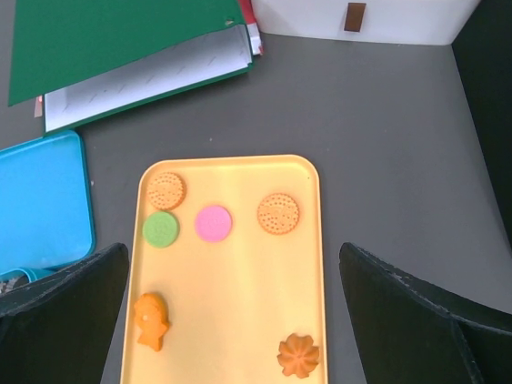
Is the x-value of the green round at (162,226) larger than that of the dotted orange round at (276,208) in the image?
No.
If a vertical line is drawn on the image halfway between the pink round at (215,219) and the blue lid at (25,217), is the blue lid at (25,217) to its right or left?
Left.
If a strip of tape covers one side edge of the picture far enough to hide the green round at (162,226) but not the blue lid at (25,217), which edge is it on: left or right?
Right.
